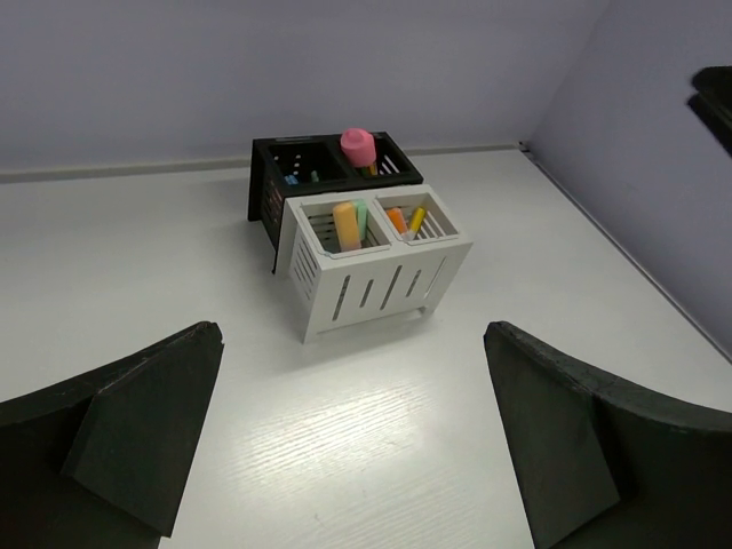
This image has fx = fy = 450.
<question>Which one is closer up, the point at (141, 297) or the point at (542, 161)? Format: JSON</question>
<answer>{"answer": "point at (141, 297)"}</answer>
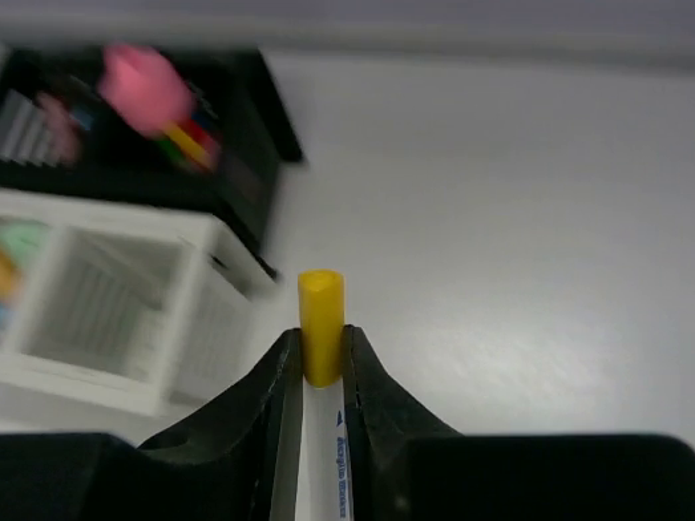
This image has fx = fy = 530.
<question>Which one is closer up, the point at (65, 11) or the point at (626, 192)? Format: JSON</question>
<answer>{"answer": "point at (626, 192)"}</answer>
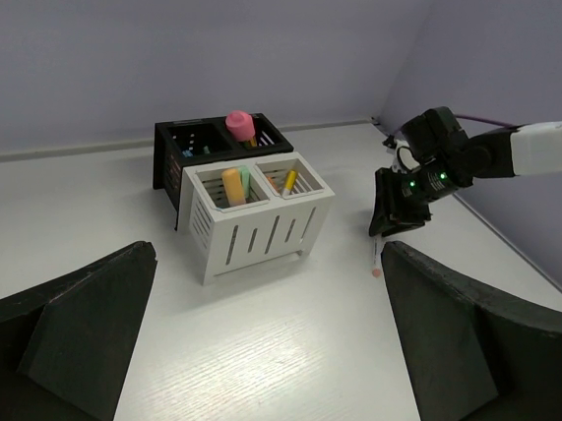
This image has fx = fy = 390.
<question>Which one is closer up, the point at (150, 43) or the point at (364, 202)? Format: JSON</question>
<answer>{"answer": "point at (150, 43)"}</answer>
